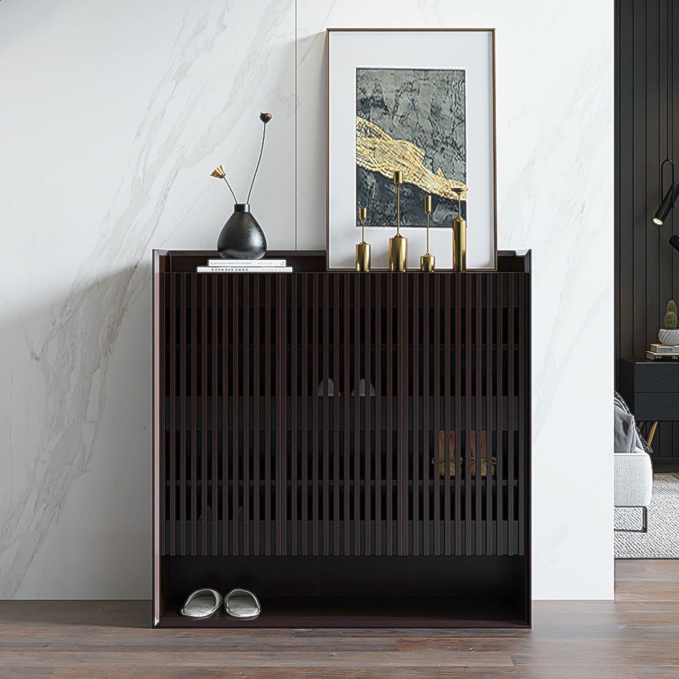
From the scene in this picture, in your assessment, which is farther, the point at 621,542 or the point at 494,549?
the point at 621,542

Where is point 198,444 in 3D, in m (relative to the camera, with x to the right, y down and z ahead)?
(-0.47, 0.35, 2.58)

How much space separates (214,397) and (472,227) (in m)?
1.06

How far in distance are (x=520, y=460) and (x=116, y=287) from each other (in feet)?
4.96

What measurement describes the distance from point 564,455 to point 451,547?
0.58 meters

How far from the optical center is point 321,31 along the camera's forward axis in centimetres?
272

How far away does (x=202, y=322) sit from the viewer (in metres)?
2.47

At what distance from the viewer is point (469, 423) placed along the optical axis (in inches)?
97.7

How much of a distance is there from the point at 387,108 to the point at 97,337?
4.27ft

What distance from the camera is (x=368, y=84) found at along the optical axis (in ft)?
8.82

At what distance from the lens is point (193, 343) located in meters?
2.47

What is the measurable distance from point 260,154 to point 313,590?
1.55 metres

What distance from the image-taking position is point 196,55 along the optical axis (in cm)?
272

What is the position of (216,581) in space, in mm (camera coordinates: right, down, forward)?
(-431, 848, 2707)

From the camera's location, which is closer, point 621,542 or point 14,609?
point 14,609

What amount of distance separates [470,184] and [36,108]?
1548 millimetres

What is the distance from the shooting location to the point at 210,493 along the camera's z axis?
253 centimetres

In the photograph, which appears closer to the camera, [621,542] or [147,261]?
[147,261]

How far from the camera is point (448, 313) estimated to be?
247cm

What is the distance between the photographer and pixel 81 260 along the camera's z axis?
2742mm

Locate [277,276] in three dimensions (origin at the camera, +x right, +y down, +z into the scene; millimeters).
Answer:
(-198, -200, 2469)
